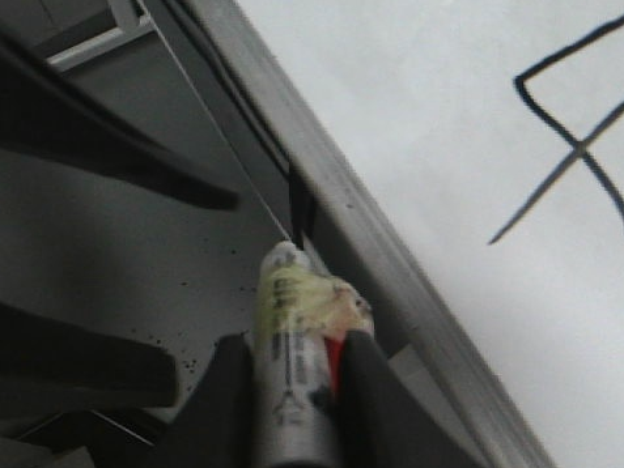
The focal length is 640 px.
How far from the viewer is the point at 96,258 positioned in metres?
1.146

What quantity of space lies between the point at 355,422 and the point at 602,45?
0.519 ft

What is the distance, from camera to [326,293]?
0.465ft

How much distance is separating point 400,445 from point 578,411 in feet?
0.516

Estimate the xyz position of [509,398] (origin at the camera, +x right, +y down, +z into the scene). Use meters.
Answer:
(0.068, 0.056, 0.225)

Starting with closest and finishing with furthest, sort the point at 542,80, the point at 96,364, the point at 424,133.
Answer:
the point at 96,364 → the point at 542,80 → the point at 424,133

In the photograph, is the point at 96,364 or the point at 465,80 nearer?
the point at 96,364

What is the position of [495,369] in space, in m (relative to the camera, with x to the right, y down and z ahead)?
(0.064, 0.047, 0.227)

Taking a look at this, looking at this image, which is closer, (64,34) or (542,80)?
(542,80)

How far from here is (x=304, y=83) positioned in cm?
25.9

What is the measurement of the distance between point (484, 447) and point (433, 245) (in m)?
0.072

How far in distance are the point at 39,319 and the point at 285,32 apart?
15.5 cm

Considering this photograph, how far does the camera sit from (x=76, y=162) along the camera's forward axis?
0.428ft

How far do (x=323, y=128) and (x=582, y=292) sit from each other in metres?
0.113

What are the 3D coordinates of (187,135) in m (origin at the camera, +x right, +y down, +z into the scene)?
(-0.238, -0.189, 1.216)

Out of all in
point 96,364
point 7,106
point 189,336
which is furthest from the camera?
point 189,336

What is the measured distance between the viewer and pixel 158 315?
1.123 meters

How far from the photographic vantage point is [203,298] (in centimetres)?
113.7

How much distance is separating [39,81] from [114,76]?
120.1cm

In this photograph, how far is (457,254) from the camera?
231 millimetres

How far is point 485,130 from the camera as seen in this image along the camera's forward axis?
0.220 metres

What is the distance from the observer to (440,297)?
0.774ft
